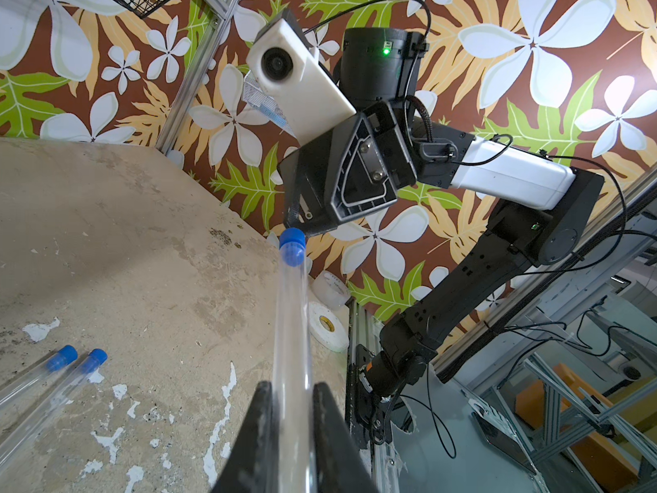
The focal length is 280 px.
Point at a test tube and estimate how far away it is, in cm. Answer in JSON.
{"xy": [291, 385], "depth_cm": 9.1}
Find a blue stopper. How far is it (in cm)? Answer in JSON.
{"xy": [66, 356], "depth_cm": 26.3}
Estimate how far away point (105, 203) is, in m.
0.483
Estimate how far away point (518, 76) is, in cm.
61.6
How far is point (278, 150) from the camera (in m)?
0.789
